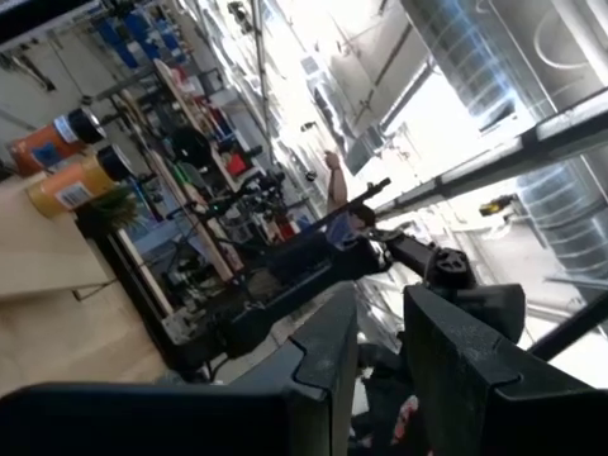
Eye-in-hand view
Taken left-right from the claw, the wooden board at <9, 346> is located 32.1 centimeters to the left.
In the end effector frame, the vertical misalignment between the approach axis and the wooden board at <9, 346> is 17.8 centimeters down.
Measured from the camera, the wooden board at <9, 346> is 38.4 centimeters away.
